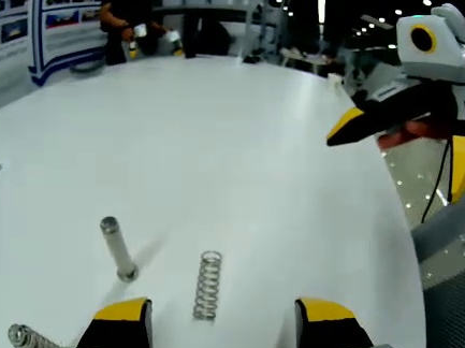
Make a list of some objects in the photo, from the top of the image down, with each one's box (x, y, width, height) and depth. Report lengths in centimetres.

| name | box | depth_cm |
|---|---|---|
| metal storage shelf | [154, 4, 109, 20] | 175.5 |
| metal pin | [100, 217, 39, 64] | 11.9 |
| metal spring | [193, 250, 29, 70] | 14.8 |

